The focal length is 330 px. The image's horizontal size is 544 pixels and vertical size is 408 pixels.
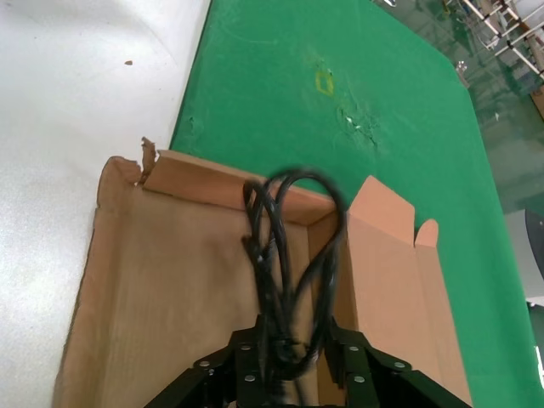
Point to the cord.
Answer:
(290,246)

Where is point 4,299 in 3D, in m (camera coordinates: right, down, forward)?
(-0.170, 0.059, 0.207)

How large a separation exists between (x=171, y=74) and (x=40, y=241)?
0.203 m

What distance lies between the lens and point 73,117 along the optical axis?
0.892 ft

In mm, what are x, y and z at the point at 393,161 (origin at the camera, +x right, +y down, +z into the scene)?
(175, -65, 488)

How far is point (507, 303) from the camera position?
19.96 inches

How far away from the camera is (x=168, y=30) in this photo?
1.179ft

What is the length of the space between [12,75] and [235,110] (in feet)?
0.631

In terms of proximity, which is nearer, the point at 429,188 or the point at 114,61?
the point at 114,61

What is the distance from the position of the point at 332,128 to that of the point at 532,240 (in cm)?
193.9

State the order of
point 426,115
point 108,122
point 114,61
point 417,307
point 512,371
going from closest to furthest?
point 108,122 → point 114,61 → point 417,307 → point 512,371 → point 426,115

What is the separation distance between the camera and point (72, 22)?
303mm

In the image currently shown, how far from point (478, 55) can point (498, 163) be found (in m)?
1.510

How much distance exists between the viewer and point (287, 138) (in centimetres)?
38.7

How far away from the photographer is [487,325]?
468 millimetres

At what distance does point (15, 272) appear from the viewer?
0.215m

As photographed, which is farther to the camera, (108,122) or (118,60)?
(118,60)

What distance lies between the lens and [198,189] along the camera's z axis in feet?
0.898
